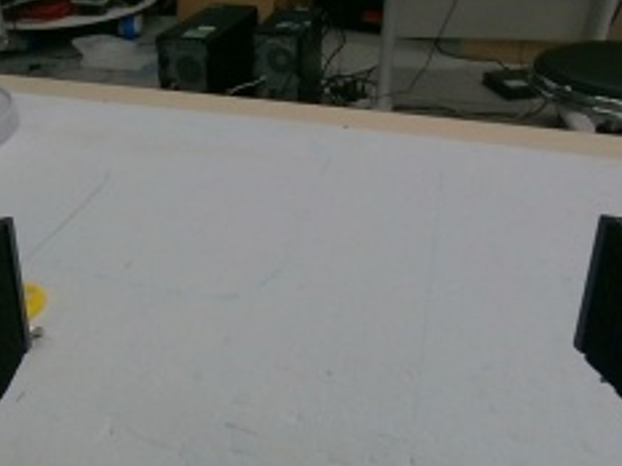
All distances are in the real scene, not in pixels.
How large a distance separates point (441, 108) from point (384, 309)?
186.8cm

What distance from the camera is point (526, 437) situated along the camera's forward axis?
215 mm

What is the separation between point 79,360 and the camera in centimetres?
23.3

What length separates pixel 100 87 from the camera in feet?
1.75

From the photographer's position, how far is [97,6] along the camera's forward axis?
2.72 m

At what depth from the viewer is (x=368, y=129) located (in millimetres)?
421

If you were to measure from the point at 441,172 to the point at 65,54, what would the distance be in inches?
103.92

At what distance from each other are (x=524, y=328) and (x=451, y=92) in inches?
78.75

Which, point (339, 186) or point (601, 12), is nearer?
point (339, 186)

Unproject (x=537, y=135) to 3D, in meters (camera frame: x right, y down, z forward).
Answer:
(0.154, -0.068, 0.422)

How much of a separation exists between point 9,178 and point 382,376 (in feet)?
0.88

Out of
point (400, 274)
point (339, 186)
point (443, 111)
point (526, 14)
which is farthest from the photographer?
point (443, 111)

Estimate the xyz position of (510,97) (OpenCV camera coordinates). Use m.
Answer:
(0.688, -0.475, 2.118)

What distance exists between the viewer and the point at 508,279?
28.6cm

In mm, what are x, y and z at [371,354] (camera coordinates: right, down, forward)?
(24, 49, 244)

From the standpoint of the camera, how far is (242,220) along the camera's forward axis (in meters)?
0.32

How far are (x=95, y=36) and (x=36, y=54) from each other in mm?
318

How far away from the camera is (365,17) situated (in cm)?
278.0

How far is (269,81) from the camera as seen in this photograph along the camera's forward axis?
1.80 metres

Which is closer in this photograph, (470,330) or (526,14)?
(470,330)

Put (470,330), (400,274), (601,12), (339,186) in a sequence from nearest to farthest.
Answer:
(470,330) → (400,274) → (339,186) → (601,12)

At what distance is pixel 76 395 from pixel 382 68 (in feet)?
5.49

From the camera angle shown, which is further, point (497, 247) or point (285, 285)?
point (497, 247)
